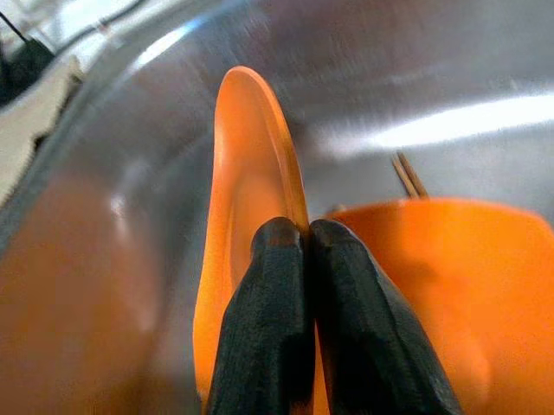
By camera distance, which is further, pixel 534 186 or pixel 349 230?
pixel 534 186

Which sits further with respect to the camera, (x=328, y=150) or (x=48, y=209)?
(x=328, y=150)

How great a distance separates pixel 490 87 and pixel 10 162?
37.1 cm

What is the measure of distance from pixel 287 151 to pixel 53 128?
248 millimetres

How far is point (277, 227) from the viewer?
86 mm

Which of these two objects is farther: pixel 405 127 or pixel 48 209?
pixel 405 127

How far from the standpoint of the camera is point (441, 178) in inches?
11.35

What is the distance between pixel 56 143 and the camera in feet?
0.84

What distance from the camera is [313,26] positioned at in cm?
25.5

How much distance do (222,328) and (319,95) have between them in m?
0.27

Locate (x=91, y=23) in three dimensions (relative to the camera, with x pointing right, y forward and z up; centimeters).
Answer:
(-21.0, 38.6, 20.1)

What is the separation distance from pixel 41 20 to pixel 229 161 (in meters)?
0.37

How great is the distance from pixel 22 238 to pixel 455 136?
0.33m

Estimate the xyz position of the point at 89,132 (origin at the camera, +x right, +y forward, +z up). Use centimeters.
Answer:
(-14.8, 27.0, 5.5)

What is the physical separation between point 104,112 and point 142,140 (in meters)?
0.04

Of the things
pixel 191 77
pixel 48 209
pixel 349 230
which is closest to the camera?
pixel 349 230

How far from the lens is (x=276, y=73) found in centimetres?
29.0

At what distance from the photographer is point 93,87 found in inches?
11.25

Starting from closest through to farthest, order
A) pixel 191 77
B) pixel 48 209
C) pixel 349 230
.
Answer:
pixel 349 230 → pixel 48 209 → pixel 191 77

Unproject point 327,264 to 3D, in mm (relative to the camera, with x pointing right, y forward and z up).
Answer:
(10, 74, -13)

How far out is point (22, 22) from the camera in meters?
0.39

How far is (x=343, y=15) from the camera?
245mm

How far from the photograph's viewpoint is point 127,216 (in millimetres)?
288
